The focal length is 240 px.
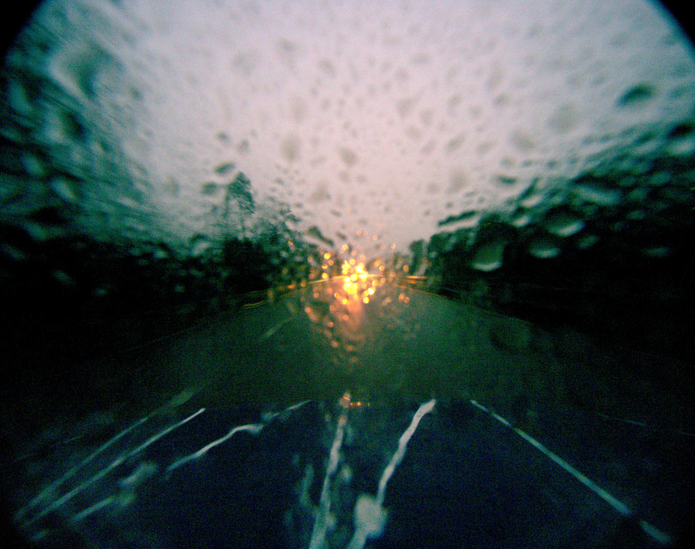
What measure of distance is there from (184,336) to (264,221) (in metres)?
32.3

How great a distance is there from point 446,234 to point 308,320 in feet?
204

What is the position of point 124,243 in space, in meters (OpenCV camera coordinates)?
(-11.93, -1.79, 12.99)

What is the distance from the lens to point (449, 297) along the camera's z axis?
14483mm

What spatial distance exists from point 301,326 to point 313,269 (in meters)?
53.2

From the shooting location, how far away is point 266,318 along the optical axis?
33.4ft

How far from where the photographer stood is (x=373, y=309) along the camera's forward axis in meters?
11.3

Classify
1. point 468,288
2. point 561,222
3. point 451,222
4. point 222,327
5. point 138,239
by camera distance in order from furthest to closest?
1. point 451,222
2. point 561,222
3. point 138,239
4. point 468,288
5. point 222,327

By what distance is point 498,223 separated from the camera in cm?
4591

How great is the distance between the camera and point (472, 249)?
56377mm

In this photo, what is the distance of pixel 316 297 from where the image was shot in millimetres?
17953

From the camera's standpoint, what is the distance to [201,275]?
75.2 feet

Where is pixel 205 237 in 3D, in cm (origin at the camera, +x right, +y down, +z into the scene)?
(-1539, -420, 2620)

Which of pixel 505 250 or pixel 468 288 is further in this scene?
pixel 505 250

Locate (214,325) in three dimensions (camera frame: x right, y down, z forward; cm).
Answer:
(-511, 184, 927)

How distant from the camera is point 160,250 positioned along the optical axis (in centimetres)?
1653

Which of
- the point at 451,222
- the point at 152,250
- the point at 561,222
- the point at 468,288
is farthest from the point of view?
the point at 451,222

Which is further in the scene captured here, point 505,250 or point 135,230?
point 505,250

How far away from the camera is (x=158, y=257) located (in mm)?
16796

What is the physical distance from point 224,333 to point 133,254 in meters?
13.4

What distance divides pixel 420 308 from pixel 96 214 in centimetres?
1787

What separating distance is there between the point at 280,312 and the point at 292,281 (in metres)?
39.7

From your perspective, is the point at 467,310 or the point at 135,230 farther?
the point at 135,230
